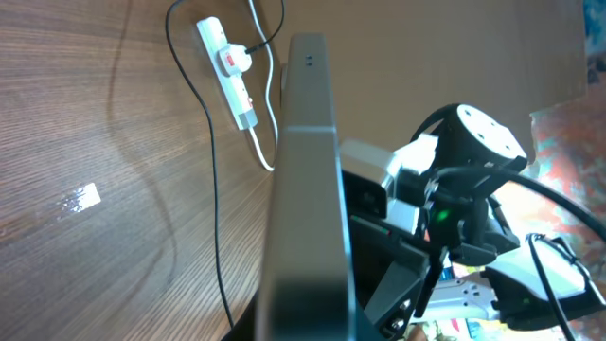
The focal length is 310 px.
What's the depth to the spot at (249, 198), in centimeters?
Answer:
56.2 centimeters.
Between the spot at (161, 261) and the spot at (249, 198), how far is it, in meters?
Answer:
0.237 meters.
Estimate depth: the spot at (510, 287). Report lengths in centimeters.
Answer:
43.2 centimeters.
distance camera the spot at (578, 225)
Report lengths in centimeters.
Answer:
230.6 centimeters.
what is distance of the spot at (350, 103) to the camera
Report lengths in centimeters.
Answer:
92.7 centimeters.
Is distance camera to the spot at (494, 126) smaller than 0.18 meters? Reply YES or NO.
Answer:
NO.
